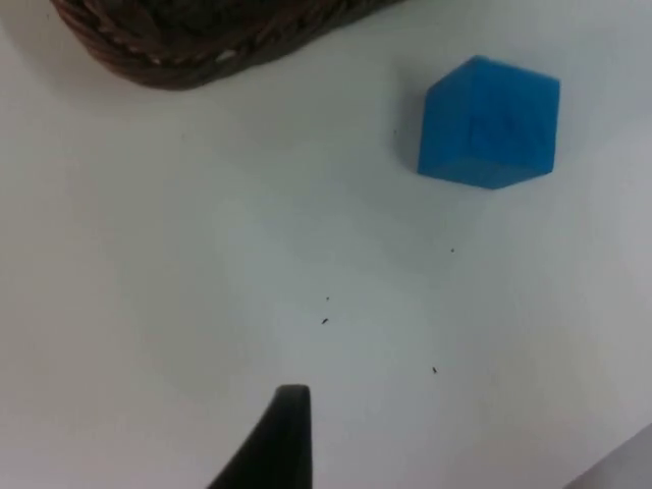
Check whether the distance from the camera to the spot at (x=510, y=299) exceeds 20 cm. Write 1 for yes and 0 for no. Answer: 1
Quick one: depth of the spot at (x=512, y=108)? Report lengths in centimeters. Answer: 30.0 cm
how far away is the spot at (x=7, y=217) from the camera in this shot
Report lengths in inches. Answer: 10.8 in
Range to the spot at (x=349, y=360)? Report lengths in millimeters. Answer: 315 mm
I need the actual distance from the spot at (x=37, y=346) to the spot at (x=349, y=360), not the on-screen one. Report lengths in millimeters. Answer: 144 mm
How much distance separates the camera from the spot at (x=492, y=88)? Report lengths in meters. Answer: 0.298 m
